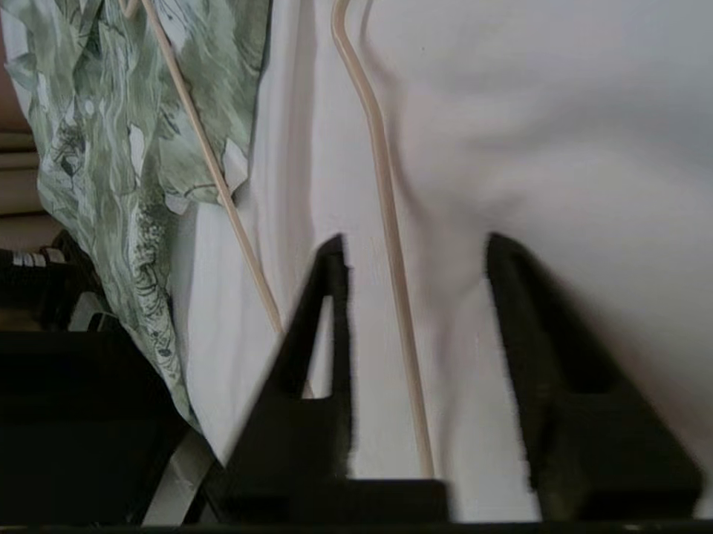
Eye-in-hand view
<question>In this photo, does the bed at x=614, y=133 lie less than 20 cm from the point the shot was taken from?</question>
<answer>Yes.</answer>
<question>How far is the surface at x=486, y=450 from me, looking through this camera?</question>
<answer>12.3 cm.</answer>
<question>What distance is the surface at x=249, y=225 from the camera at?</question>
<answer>21.2 cm.</answer>
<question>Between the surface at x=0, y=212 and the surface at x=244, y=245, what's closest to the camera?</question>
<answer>The surface at x=244, y=245.</answer>
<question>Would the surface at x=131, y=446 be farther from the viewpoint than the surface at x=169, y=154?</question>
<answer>Yes.</answer>
